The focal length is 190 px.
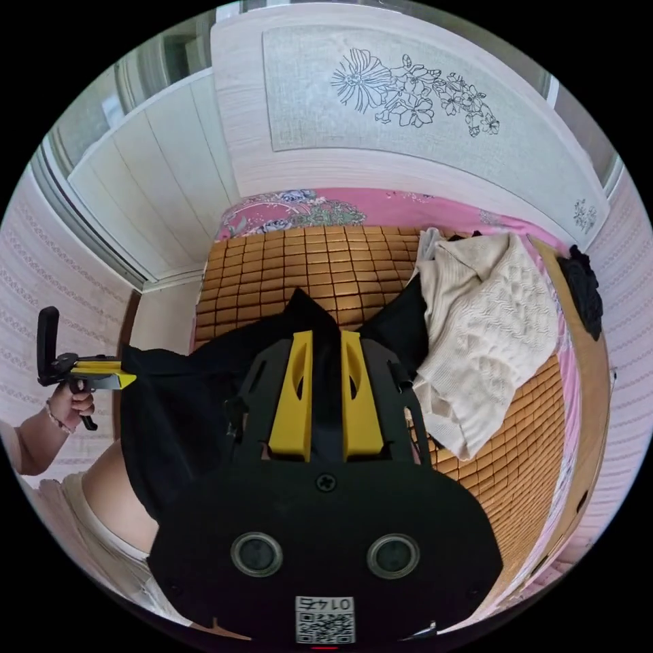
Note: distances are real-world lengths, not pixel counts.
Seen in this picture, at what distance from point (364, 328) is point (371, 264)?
14.0cm

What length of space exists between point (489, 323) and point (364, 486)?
28.3cm

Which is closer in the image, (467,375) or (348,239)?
(467,375)

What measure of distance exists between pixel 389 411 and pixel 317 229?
0.41 metres

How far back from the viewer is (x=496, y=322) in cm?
21.0

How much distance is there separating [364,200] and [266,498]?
1.825 ft

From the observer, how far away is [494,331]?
0.21 meters

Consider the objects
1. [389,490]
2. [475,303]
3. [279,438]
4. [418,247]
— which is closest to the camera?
[389,490]

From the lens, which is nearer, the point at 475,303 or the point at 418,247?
the point at 475,303

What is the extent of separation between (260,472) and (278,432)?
18 millimetres

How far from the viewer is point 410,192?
1.422ft

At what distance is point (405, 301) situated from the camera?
272 mm

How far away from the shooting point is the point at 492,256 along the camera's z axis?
0.22 meters

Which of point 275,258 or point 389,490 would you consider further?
point 275,258

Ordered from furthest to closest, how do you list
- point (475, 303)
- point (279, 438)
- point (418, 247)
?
point (418, 247)
point (475, 303)
point (279, 438)

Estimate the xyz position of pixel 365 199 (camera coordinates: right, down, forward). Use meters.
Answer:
(0.097, -0.351, 0.420)

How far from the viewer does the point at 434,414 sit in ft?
0.77

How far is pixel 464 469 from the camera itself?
9.78 inches

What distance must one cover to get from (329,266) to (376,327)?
15.6 cm

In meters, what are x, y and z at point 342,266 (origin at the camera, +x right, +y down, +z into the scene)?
(0.027, -0.132, 0.355)

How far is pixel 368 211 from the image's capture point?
405 millimetres

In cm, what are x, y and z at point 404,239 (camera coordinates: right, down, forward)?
(17.0, -21.3, 37.6)

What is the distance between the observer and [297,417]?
0.224 feet
